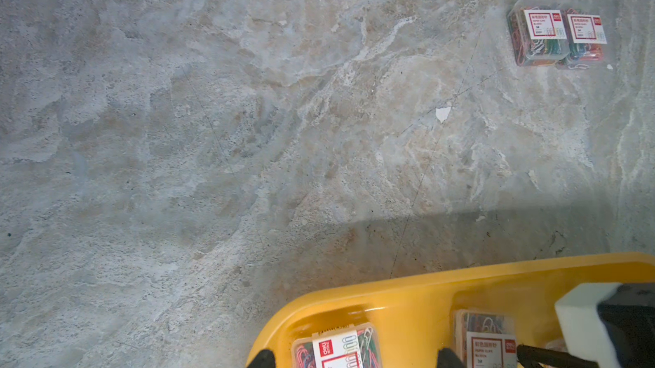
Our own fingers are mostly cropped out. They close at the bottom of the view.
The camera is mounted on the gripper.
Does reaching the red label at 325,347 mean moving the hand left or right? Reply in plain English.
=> Looks like left.
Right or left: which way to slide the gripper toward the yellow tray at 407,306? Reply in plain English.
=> Right, as far as I can tell.
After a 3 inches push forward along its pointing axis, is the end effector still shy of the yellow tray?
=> Yes
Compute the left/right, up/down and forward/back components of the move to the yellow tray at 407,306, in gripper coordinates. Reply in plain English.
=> The gripper should go 1.9 inches right, 4.1 inches down and 4.8 inches forward.
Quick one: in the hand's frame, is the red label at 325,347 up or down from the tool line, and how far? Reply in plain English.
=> For the arm to point straight at the red label at 325,347, its up/down shift in the tool frame is 4.0 inches down.
